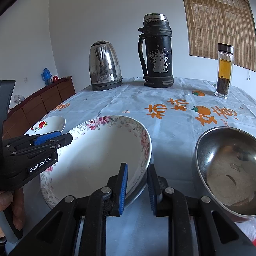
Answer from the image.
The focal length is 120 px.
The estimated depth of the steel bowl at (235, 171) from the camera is 10.2 cm.
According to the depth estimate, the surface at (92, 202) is 6.1 cm from the camera.
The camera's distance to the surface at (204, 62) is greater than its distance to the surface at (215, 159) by 114.0 cm.
